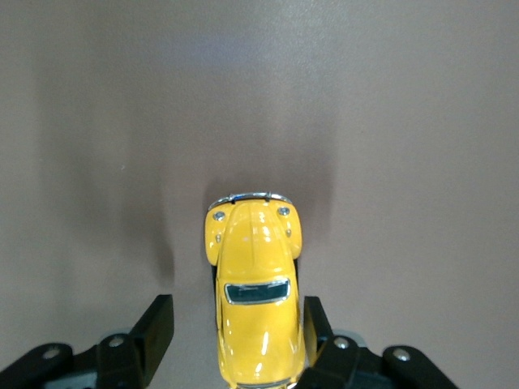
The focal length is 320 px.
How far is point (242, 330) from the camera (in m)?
0.136
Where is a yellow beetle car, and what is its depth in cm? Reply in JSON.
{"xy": [253, 228], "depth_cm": 13.9}
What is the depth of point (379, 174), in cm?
16.2
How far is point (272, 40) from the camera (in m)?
0.146
